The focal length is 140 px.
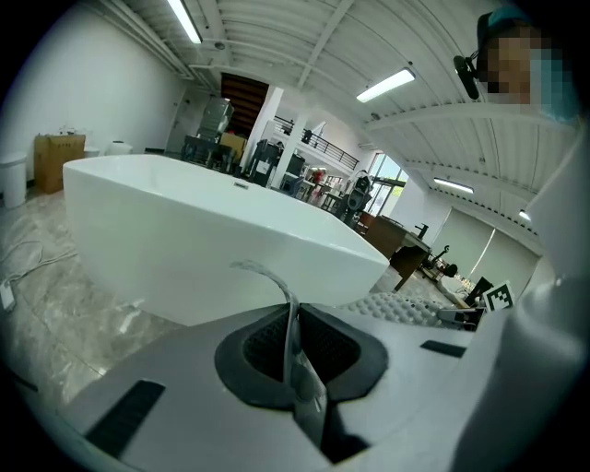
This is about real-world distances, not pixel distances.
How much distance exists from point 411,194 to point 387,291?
5.073m

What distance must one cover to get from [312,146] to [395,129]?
602.1 cm

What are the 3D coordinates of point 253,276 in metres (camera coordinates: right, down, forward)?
(-0.121, 0.117, 0.375)

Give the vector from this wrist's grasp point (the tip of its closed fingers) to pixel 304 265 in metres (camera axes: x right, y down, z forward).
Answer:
(0.018, 0.036, 0.281)

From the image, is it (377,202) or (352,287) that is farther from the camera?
(377,202)

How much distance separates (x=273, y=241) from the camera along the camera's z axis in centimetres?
33.6

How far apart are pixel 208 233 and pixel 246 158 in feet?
10.820

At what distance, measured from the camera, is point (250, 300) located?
16.63 inches

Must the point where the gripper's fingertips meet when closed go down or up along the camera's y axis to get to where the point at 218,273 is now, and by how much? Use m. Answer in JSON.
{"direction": "down", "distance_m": 0.055}

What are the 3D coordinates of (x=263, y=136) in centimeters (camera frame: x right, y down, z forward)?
(-100.7, -304.1, 371.9)

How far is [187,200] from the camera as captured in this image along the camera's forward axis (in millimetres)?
264

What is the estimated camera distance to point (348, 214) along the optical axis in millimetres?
3207

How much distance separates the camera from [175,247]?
0.292 meters

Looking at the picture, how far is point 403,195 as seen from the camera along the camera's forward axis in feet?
15.724

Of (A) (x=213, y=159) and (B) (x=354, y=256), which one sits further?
(A) (x=213, y=159)

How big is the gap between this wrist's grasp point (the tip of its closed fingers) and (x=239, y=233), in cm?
25.2

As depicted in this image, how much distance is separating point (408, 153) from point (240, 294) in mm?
4833

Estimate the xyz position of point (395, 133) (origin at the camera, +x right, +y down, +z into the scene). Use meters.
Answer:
(2.384, -2.446, 2.456)

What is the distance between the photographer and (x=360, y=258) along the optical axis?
42.5 cm

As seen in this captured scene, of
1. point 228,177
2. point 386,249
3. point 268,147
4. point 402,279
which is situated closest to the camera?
point 228,177

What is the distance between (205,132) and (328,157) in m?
7.071

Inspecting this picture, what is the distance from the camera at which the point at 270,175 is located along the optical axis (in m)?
2.584

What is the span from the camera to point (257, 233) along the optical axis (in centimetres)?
32.1

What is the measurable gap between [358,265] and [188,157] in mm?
3619

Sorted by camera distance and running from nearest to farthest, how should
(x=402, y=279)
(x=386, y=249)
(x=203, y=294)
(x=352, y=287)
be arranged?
(x=203, y=294), (x=352, y=287), (x=386, y=249), (x=402, y=279)

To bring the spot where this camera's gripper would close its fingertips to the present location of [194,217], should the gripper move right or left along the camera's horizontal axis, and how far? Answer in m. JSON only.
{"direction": "left", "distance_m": 0.238}
